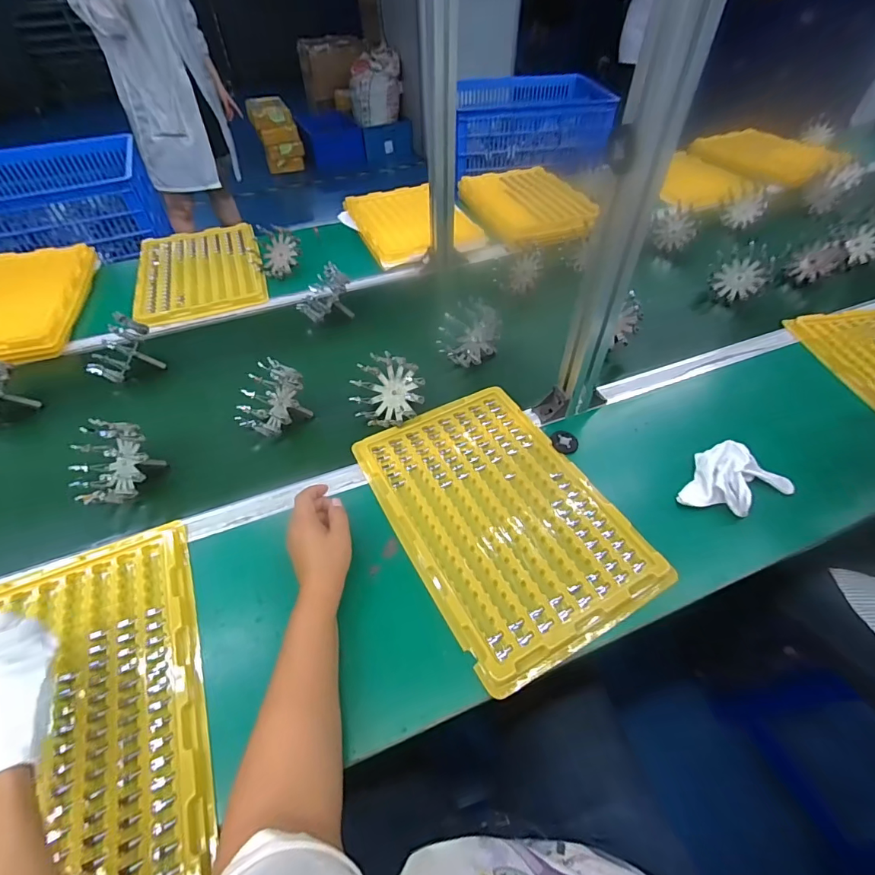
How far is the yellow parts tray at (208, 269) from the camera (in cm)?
100.2
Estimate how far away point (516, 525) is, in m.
0.575
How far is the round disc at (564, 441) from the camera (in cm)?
66.4
